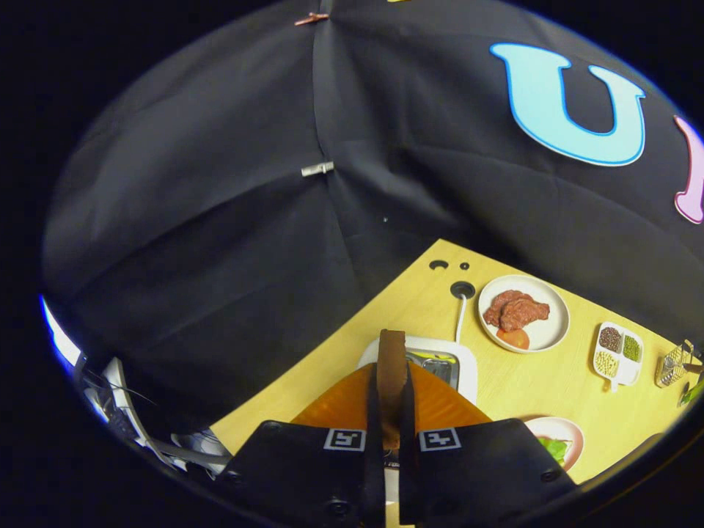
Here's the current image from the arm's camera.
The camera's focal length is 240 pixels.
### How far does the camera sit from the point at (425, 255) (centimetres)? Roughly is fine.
~59 centimetres

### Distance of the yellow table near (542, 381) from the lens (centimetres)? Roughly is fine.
~26 centimetres

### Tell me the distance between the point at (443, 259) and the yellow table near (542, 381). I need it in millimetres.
~394 millimetres

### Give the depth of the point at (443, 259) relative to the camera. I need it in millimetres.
~558 millimetres

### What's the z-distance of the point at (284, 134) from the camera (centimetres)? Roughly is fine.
~55 centimetres

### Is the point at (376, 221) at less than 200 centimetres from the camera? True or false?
True

